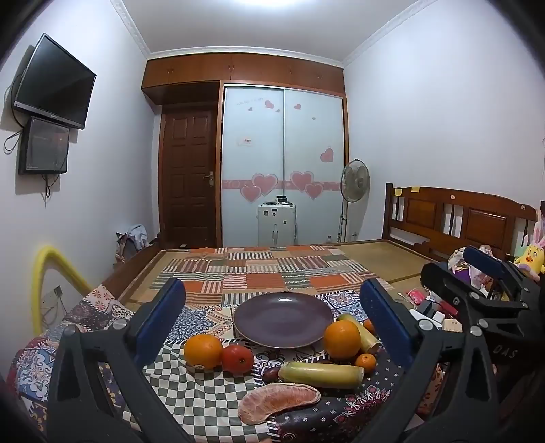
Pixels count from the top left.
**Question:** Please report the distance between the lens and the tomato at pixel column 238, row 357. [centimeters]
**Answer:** 24.2

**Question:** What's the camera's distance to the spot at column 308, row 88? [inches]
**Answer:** 84.5

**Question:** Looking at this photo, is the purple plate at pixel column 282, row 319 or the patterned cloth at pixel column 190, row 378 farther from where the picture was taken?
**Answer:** purple plate

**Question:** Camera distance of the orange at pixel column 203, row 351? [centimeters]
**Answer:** 24.1

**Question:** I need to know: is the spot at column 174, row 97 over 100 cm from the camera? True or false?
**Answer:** True.

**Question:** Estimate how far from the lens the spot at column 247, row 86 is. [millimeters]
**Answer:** 2049

